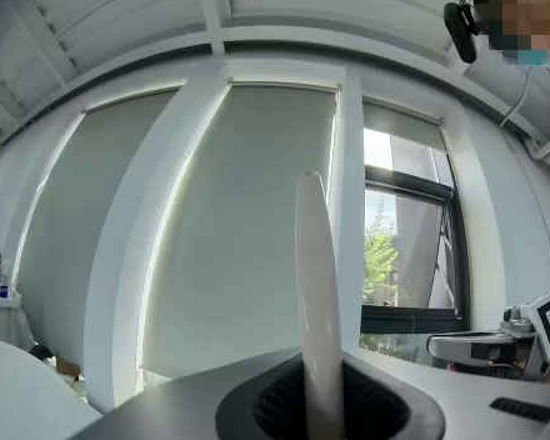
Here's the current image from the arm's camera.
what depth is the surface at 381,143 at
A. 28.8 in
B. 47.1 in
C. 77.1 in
B. 47.1 in
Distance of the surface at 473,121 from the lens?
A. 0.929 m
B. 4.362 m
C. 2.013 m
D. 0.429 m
A. 0.929 m
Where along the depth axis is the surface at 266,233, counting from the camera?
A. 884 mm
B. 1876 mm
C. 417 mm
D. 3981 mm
A. 884 mm
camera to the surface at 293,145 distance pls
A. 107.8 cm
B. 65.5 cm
A. 107.8 cm
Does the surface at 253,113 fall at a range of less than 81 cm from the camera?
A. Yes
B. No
B. No
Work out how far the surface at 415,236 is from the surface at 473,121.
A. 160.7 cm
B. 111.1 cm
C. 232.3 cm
B. 111.1 cm
